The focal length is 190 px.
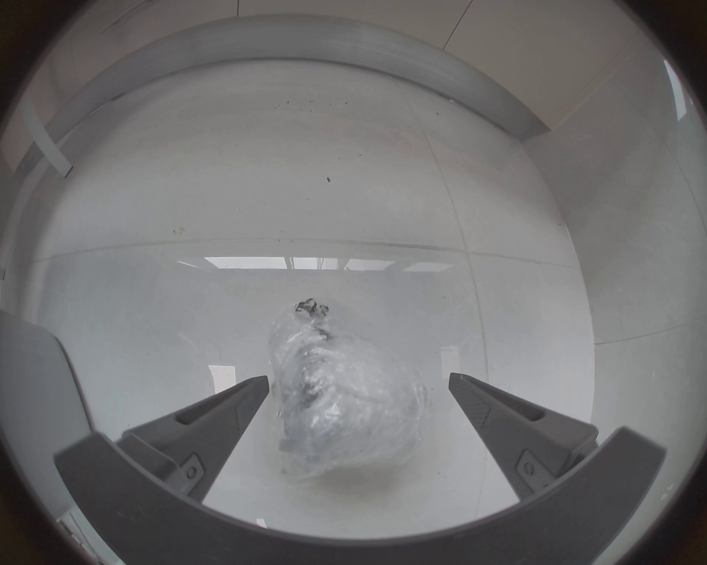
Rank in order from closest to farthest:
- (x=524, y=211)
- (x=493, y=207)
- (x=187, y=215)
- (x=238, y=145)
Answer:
(x=187, y=215) → (x=238, y=145) → (x=493, y=207) → (x=524, y=211)

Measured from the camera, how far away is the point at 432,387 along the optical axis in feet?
0.431

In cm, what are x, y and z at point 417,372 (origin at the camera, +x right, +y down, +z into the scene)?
(4.9, 6.7, 13.2)

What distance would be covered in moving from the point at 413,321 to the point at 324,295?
0.071 meters

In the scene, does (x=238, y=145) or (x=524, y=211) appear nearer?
(x=238, y=145)

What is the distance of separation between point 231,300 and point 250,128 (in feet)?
0.610

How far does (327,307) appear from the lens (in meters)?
0.129

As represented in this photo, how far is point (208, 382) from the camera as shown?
9.5 cm

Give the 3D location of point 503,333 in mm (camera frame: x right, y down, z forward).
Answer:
(158, 53, 166)

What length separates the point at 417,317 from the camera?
14.4 centimetres

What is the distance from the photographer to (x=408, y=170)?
0.625ft

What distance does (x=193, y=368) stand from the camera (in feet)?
0.309

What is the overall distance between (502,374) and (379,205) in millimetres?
209

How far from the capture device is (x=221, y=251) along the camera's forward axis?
0.119 meters

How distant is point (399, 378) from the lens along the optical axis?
129 mm

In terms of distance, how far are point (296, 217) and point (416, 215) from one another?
0.111 m

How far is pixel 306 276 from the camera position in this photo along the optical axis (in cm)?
13.1

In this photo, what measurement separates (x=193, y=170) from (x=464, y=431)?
0.342 m

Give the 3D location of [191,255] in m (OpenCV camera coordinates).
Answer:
(-0.118, -0.020, 0.112)

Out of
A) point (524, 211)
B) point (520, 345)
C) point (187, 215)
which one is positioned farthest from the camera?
point (524, 211)

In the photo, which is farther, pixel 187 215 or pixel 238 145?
pixel 238 145

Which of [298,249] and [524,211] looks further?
[524,211]

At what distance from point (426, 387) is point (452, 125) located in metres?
0.429
